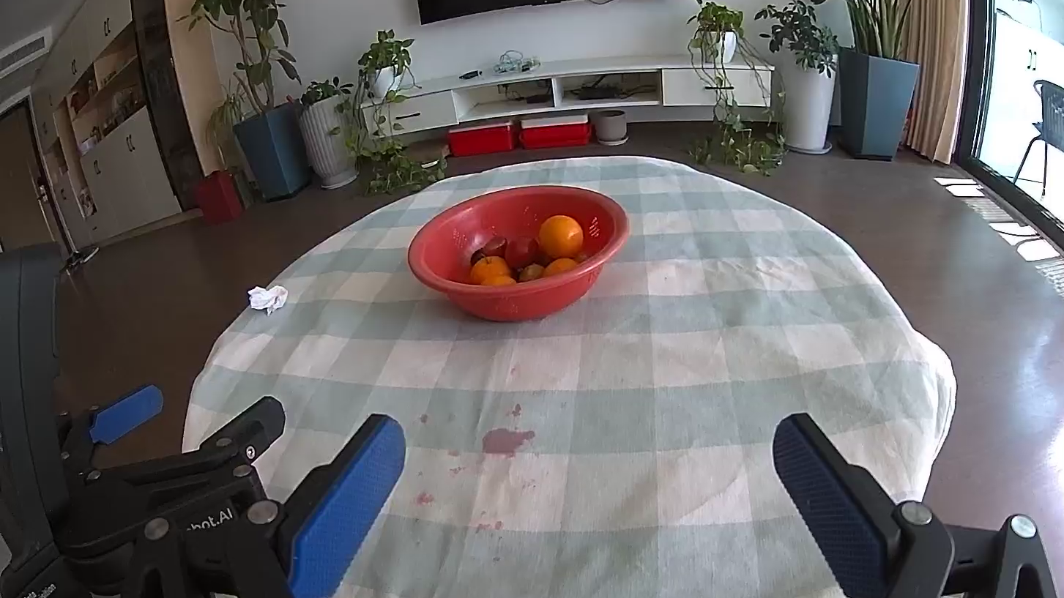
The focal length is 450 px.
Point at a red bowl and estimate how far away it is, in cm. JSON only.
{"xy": [441, 252], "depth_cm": 41.0}
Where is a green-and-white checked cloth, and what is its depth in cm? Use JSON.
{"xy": [612, 569], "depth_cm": 19.8}
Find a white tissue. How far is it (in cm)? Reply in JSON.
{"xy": [262, 298], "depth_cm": 40.1}
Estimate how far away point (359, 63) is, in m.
1.958
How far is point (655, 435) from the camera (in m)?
0.271
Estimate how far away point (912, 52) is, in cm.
169.0
